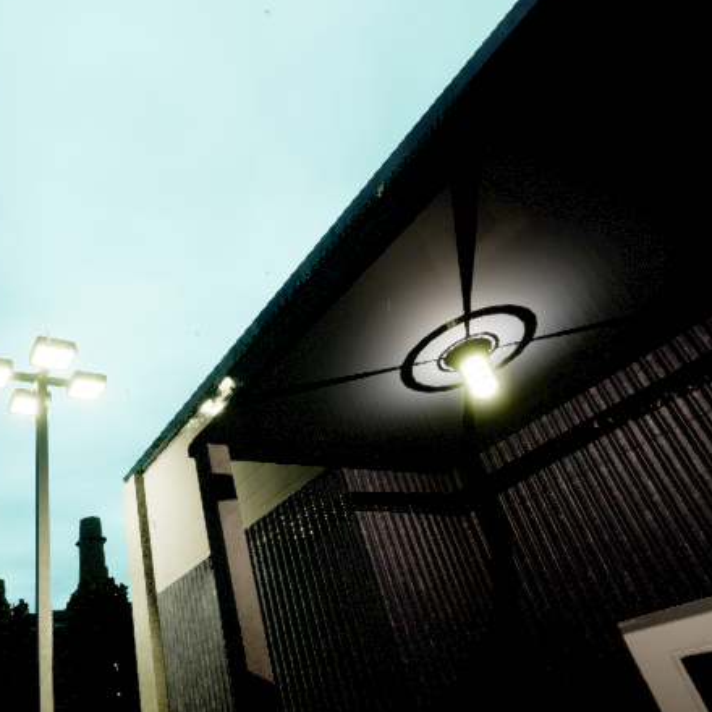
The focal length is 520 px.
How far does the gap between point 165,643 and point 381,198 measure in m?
8.03

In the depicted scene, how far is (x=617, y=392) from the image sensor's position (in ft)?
19.9

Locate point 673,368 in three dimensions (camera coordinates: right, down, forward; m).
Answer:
(3.29, 0.17, 5.74)

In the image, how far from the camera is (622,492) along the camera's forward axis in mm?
5782

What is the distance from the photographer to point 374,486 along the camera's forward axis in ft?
20.6

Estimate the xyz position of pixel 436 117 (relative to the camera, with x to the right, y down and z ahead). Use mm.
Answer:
(816, -2495, 5951)

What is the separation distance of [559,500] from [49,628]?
7806mm

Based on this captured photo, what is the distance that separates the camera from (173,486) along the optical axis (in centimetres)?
916

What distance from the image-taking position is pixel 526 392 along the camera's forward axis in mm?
5826

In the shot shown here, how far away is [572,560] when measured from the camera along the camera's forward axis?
19.6ft

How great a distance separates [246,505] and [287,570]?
1.31 m

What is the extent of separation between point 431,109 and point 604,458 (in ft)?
14.1

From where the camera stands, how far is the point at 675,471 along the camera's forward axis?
5.49 m

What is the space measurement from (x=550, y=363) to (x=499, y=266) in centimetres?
196

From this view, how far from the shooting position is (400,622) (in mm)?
5224

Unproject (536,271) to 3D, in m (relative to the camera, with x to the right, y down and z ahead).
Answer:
(1.30, -0.59, 4.02)

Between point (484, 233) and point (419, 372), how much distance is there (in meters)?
1.57

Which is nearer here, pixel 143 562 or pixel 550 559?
pixel 550 559

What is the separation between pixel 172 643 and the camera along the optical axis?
8210 millimetres

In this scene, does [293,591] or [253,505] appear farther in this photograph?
[253,505]

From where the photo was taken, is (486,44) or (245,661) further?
(486,44)

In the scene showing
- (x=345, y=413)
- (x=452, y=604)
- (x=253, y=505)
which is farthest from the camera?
(x=253, y=505)

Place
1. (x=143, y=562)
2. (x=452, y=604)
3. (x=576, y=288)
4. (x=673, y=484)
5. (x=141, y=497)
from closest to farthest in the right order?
(x=576, y=288) < (x=673, y=484) < (x=452, y=604) < (x=143, y=562) < (x=141, y=497)
